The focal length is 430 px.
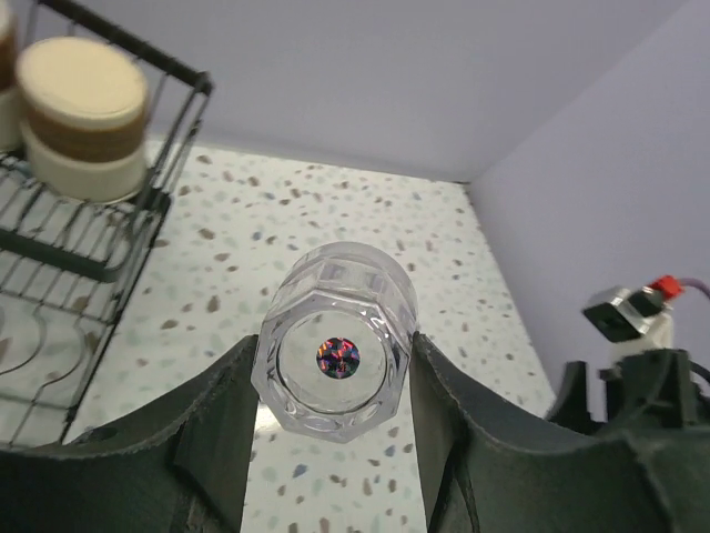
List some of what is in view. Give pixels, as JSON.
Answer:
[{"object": "glass cup", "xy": [336, 344]}]

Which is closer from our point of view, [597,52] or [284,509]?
[284,509]

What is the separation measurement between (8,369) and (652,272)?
35.60 inches

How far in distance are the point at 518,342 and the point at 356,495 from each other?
1.547ft

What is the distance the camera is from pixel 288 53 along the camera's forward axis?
1.873ft

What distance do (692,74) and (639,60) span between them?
95 mm

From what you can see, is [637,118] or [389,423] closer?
[389,423]

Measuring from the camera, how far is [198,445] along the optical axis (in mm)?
86

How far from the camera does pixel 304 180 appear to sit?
73.0 cm

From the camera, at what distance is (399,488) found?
563 millimetres

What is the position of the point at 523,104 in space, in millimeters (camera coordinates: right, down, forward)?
(309, -317, 824)

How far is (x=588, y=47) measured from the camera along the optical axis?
0.73 meters

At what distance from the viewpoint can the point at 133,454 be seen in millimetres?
62

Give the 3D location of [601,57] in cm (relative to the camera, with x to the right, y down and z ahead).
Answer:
(42.8, -38.0, 76.4)

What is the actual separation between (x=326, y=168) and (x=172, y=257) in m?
0.34

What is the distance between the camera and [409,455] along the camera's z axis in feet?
1.95

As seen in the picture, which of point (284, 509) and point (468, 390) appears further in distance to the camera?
point (284, 509)

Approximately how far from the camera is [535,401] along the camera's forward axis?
2.610 feet
